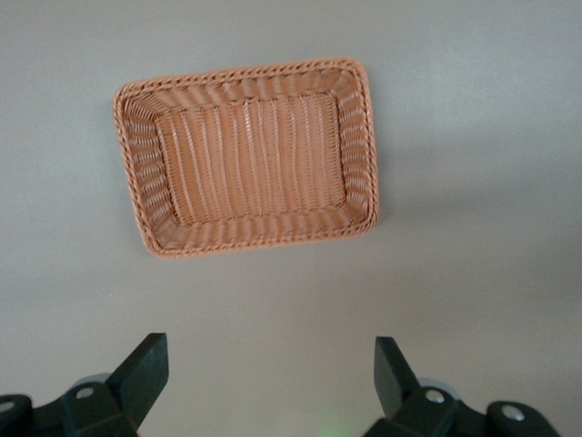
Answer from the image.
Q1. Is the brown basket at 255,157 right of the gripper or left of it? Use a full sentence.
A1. The brown basket at 255,157 lies to the gripper's left.

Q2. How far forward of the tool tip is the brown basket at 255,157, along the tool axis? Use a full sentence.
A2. Projected onto the approach axis, the distance from the fingertips to the brown basket at 255,157 comes to 15.6 inches.

